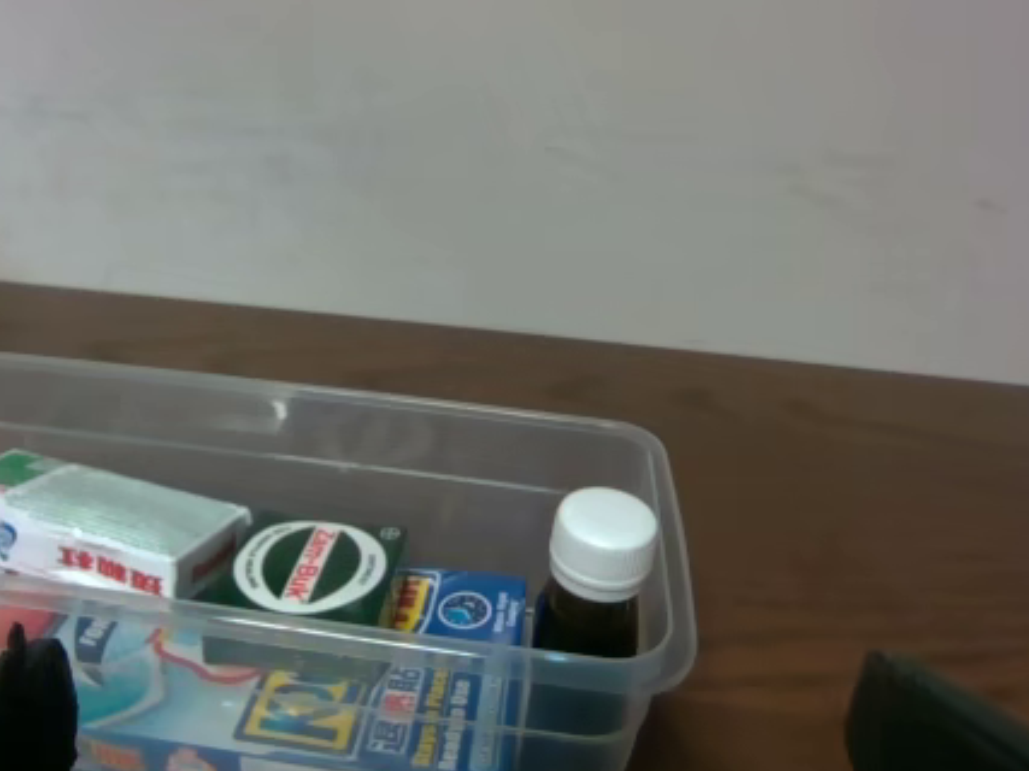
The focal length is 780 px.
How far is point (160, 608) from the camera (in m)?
0.22
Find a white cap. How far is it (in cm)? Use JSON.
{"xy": [603, 524], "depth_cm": 22.7}
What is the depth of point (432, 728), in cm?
23.6
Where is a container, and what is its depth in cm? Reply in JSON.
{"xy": [454, 471], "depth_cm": 32.8}
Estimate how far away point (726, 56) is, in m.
0.50
